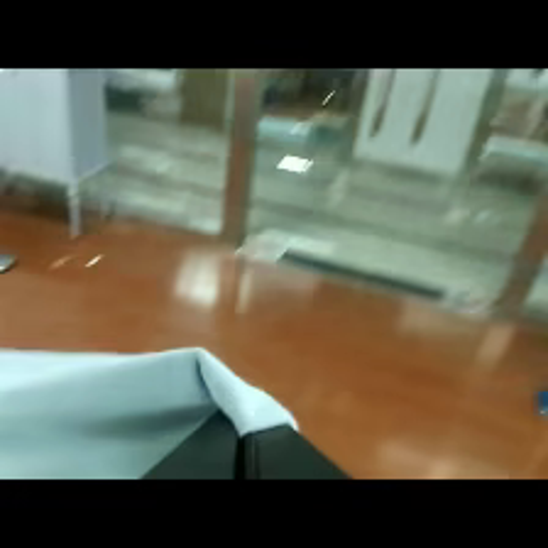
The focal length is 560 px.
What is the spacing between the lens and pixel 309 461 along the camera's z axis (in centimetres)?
14.3

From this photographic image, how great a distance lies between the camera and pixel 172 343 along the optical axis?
1.179 m

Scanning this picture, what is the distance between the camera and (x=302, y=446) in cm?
14.9

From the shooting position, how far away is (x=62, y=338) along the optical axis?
115.1 centimetres

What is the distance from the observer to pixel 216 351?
117.5 centimetres
